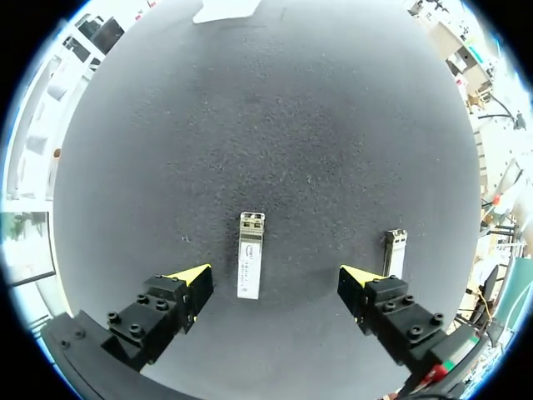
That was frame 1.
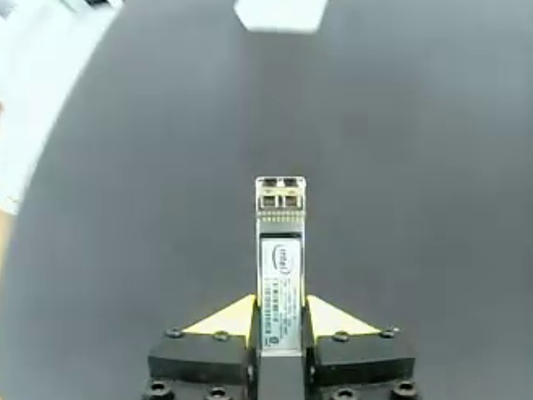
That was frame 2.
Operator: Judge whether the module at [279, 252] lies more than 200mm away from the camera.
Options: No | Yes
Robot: No
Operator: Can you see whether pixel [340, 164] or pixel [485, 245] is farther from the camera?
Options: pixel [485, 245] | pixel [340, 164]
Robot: pixel [340, 164]
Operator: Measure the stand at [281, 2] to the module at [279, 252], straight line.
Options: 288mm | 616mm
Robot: 288mm
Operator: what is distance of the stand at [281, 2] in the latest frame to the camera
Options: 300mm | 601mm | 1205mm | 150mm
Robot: 300mm
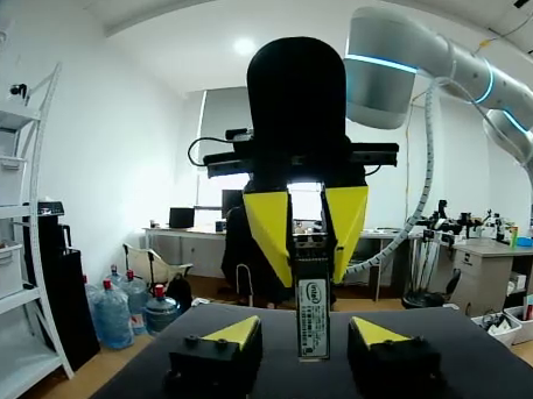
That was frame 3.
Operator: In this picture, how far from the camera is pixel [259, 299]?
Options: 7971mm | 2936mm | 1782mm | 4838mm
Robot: 1782mm
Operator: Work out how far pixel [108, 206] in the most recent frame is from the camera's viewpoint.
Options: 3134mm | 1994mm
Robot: 1994mm
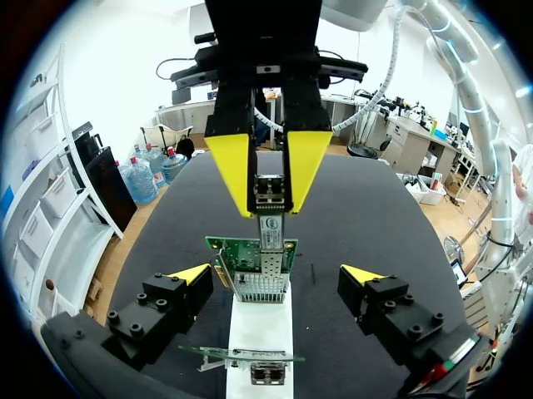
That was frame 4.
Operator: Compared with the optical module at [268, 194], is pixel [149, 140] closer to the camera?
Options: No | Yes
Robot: No
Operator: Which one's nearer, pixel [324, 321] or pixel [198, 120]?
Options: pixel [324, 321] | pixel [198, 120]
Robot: pixel [324, 321]
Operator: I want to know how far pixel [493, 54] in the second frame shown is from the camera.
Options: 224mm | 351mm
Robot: 224mm
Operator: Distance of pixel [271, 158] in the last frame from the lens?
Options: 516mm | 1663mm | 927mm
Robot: 516mm
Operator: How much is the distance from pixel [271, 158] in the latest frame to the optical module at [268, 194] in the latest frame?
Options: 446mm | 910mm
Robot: 446mm
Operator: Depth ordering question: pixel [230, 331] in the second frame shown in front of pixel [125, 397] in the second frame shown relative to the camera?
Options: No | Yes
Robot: Yes
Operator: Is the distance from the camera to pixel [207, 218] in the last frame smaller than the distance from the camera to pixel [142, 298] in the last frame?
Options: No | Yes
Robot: No
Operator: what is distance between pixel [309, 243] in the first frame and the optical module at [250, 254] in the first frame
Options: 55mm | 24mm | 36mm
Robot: 36mm
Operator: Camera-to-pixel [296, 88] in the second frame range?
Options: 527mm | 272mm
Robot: 272mm
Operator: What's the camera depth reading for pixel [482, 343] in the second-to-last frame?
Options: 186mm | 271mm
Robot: 271mm
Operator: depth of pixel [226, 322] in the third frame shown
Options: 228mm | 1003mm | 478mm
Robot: 478mm
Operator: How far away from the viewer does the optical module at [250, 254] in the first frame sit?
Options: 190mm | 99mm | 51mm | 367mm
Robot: 99mm
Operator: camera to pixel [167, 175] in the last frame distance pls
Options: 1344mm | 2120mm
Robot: 1344mm
